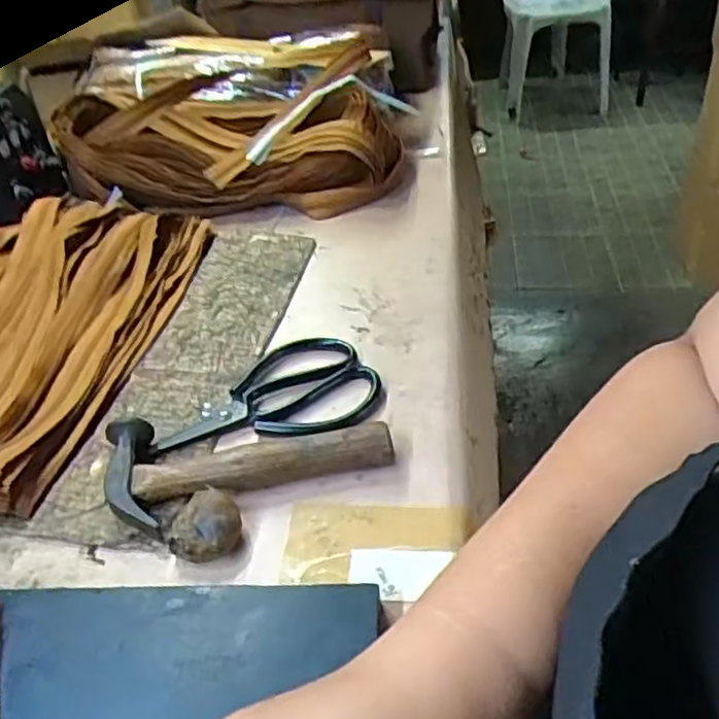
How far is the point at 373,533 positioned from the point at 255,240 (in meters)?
0.387

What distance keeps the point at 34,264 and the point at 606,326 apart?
1396mm

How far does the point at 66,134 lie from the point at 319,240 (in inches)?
12.30

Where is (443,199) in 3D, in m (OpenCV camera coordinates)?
(0.095, -0.182, 0.812)

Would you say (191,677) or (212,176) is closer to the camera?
(191,677)

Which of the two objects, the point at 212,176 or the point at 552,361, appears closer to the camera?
the point at 212,176

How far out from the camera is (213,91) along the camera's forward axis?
0.854 metres

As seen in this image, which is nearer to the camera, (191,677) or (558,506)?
(558,506)

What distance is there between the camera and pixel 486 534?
0.269 metres

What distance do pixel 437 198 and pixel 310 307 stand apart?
0.823 ft

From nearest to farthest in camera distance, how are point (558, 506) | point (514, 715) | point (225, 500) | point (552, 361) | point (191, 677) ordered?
point (514, 715) < point (558, 506) < point (191, 677) < point (225, 500) < point (552, 361)

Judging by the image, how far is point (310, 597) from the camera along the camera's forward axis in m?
0.417

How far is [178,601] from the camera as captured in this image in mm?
420

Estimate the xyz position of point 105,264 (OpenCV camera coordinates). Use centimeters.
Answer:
(-24.0, -9.0, 67.7)

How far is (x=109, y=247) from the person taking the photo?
69.4cm

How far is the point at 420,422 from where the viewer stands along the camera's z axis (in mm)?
549

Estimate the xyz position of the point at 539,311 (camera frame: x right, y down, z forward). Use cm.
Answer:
(47.7, -12.7, 189.8)

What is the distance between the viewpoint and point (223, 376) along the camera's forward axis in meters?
0.594

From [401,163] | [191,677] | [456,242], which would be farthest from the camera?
[401,163]

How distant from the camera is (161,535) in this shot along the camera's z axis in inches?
18.66

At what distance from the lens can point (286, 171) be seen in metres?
0.787

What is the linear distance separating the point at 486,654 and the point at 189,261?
1.867 feet

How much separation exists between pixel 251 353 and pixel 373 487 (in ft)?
0.584
